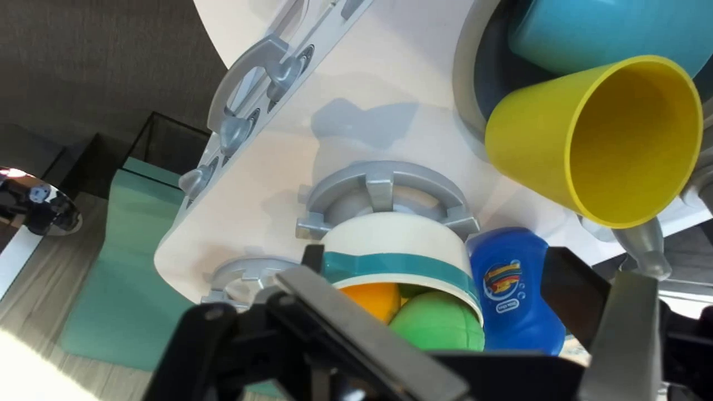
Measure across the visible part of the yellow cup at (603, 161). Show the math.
Physical span ≈ 7.5 cm
Edges: (579, 72), (621, 228)
Span in pixels = √((621 - 579)² + (228 - 72)²) = 162 px
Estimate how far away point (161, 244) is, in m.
0.38
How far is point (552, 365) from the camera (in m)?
0.09
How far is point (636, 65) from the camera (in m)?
0.18
